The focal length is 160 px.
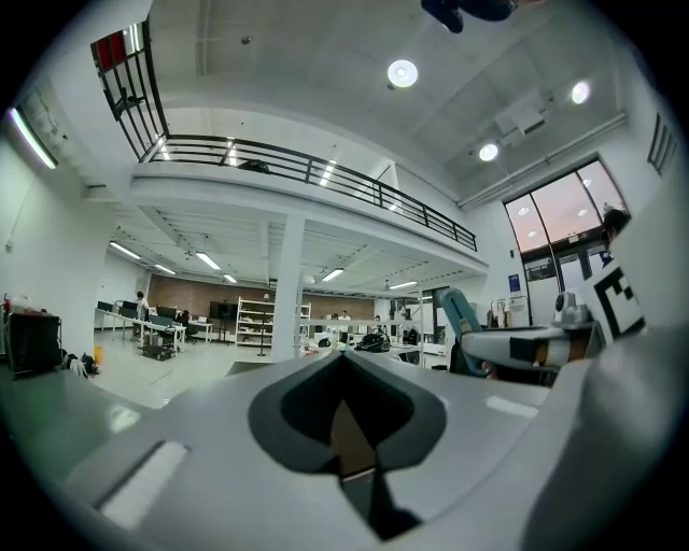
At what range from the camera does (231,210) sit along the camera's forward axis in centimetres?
154.5

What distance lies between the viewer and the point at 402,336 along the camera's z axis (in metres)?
2.588

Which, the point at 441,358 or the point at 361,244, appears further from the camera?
the point at 441,358

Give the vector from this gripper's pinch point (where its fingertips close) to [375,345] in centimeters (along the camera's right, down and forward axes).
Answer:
(40.9, 84.6, 185.8)

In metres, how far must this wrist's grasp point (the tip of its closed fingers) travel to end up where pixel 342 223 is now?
1.993

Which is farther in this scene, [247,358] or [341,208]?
[247,358]

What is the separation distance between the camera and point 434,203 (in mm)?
3812

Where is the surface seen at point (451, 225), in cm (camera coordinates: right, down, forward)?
(296.7, -137.8, 385.0)

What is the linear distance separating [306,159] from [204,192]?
1.663 meters

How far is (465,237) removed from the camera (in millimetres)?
4097

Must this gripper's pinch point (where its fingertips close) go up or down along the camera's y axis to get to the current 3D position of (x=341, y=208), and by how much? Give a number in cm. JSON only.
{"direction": "up", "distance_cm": 92.3}

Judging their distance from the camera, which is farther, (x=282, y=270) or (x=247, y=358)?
(x=247, y=358)

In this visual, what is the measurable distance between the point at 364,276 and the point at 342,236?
3161 mm

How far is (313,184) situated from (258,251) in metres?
1.969

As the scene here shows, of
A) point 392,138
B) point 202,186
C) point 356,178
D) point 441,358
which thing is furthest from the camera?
point 441,358

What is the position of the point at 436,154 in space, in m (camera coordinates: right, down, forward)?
(2.731, -3.543, 3.696)

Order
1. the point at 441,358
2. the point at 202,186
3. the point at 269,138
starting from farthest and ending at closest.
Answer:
the point at 441,358 > the point at 269,138 > the point at 202,186

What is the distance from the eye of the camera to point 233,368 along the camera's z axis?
1.002m

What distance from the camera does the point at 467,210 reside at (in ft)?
15.201

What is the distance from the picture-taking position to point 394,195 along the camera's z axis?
293.6 centimetres

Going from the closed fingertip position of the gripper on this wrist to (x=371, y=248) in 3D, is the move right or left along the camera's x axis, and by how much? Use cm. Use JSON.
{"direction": "right", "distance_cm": 52.4}

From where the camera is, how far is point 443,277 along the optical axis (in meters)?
5.151

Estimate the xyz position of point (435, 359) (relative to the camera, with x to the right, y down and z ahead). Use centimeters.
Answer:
(306.8, 278.5, 460.9)

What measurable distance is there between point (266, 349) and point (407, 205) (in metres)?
5.888

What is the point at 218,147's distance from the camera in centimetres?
159.7

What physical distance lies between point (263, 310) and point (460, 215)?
759.2 centimetres

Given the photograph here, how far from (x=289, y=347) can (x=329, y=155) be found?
5355 millimetres
